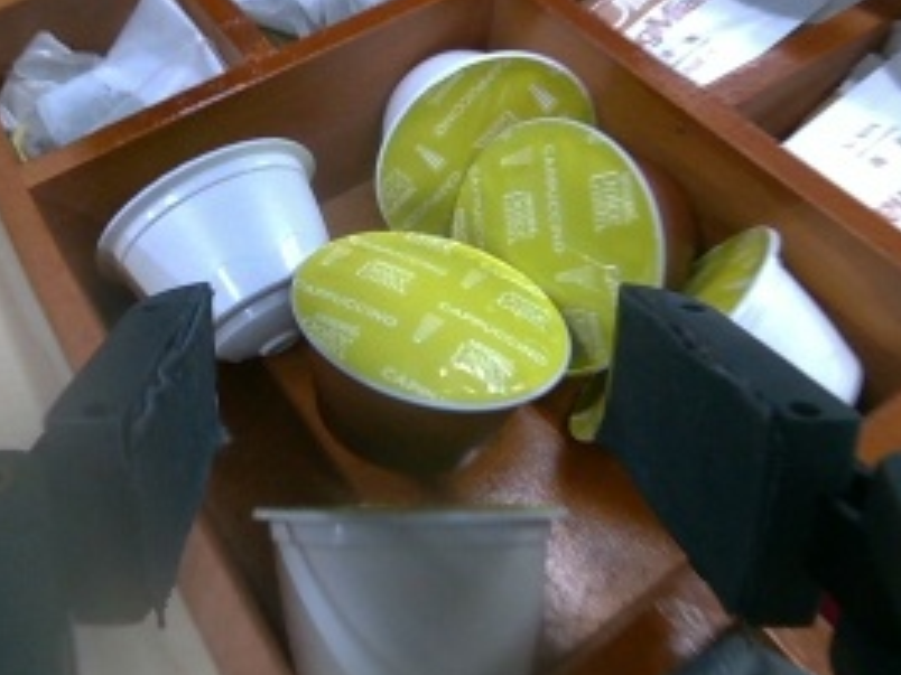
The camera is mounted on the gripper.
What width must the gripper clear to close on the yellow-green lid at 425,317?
I'd say 2.0 in.
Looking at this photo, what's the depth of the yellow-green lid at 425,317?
About 5.2 in.
